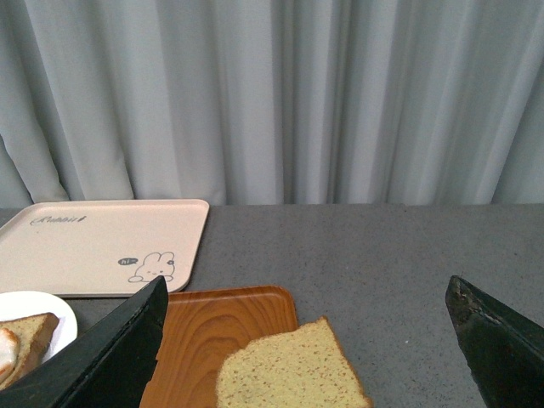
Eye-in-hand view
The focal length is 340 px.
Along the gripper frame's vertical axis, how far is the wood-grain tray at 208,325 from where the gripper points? down: 28.5 centimetres
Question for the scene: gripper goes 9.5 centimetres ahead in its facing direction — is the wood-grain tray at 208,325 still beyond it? yes
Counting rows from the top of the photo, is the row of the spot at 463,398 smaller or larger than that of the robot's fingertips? larger
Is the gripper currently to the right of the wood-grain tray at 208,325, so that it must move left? yes
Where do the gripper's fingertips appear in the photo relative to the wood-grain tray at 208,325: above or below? above
